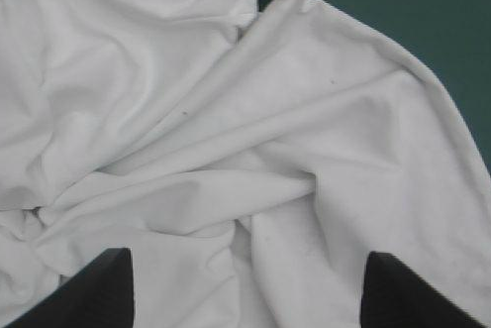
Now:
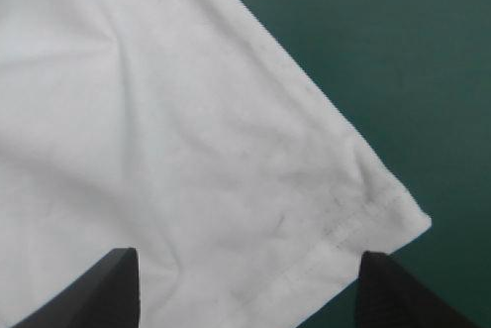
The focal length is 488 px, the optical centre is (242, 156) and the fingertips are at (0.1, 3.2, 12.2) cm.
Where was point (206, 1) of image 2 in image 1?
[464, 162]
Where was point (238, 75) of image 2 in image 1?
[467, 212]
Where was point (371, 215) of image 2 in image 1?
out of view
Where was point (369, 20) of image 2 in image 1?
out of view
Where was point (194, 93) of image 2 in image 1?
[434, 213]
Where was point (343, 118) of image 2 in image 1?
out of view
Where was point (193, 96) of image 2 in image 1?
[433, 214]
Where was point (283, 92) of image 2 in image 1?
out of view
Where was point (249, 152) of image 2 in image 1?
[458, 262]
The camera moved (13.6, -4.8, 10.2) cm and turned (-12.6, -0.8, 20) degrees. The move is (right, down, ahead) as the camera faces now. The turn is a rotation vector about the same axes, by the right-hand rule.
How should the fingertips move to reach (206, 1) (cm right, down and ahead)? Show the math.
Match in image 1: (464, 162)
Lens distortion: small
With the camera's turn undone = (464, 162) rotated by (12.6, 0.8, -20) degrees = (450, -27)
Disparity in x = 450 - 206 = 244 px
Pixels from centre = 450 - 242 = 208 px
Depth = (focal length * move right - pixels from centre * move ahead) / disparity = (488 * 13.6 - 208 * 10.2) / 244 = (6636.8 - 2121.6) / 244 = 4515.2 / 244 = 18.5 cm
Right of the camera = (x - centre x) * depth / focal length = (206 - 242) * 18.5 / 488 = -1.4 cm
Down from the camera = (y - centre y) * depth / focal length = (1 - 156) * 18.5 / 488 = -5.9 cm
From the fingertips = (right, down, depth) - fingertips = (-1.4, -5.9, 18.5) - (0.1, 3.2, 12.2) = (-1.5, -9.1, 6.3) cm
Would the fingertips close on that exact spot? no
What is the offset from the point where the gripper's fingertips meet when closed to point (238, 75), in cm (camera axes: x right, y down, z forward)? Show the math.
Match in image 1: (467, 212)
Lens distortion: small
With the camera's turn undone = (467, 212) rotated by (12.6, 0.8, -20) degrees = (466, 23)
Disparity in x = 466 - 238 = 228 px
Pixels from centre = 466 - 242 = 224 px
Depth = (focal length * move right - pixels from centre * move ahead) / disparity = (488 * 13.6 - 224 * 10.2) / 228 = (6636.8 - 2284.8) / 228 = 4352 / 228 = 19.1 cm
Right of the camera = (x - centre x) * depth / focal length = (238 - 242) * 19.1 / 488 = -0.2 cm
Down from the camera = (y - centre y) * depth / focal length = (75 - 156) * 19.1 / 488 = -3.2 cm
From the fingertips = (right, down, depth) - fingertips = (-0.2, -3.2, 19.1) - (0.1, 3.2, 12.2) = (-0.3, -6.4, 6.9) cm
Would the fingertips close on that exact spot? no
